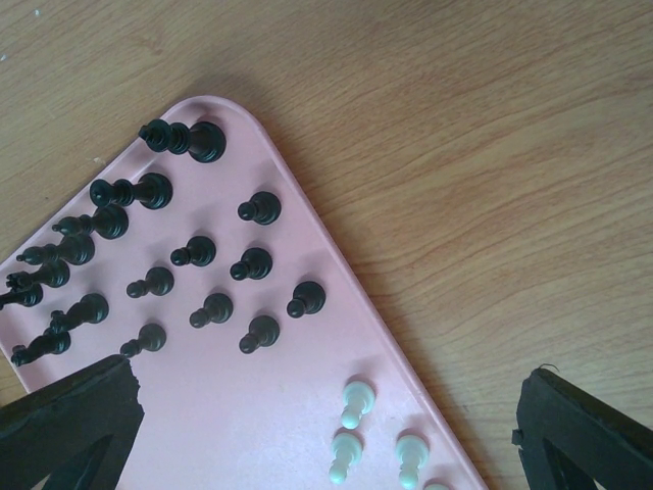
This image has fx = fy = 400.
The distance between the camera and the pink tray located at column 235, row 408 comes out to nine inches.
From pixel column 169, row 102 to the pink tray located at column 235, row 408 it is six inches.
Pixel column 134, row 329 lies at a distance from pixel column 178, row 133 of about five inches.
The z-distance from the camera to pixel column 509, row 175 is six inches.
The image puts pixel column 205, row 181 at a depth of eight inches.
